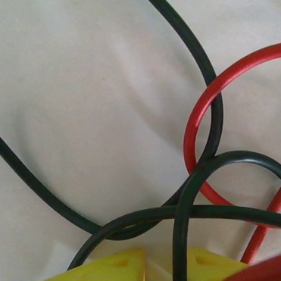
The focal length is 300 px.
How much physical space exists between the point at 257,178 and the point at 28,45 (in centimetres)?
7.7

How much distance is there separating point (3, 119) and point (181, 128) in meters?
0.052

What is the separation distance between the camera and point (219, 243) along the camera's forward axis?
89 mm

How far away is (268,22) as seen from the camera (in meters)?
0.083

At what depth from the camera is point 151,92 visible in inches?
3.40

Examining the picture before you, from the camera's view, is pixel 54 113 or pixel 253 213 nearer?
pixel 253 213

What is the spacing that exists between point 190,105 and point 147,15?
28 millimetres

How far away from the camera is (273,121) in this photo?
0.278ft

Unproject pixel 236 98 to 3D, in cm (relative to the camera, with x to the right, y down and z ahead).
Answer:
(2.8, -1.2, 8.5)

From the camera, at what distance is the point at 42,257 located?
9.2 cm

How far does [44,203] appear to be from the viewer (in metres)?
0.091

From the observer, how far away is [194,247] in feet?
0.281

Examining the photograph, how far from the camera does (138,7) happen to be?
0.278 ft

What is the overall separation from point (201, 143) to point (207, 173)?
0.016 meters

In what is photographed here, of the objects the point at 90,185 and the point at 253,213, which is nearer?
the point at 253,213

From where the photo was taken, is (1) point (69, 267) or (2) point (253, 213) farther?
(1) point (69, 267)

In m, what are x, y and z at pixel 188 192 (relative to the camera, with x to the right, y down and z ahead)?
(0.012, 0.013, 0.070)

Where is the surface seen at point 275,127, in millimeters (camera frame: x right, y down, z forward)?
(39, -4, 85)

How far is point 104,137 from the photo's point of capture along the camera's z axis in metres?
0.088

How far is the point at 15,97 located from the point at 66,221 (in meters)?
0.040
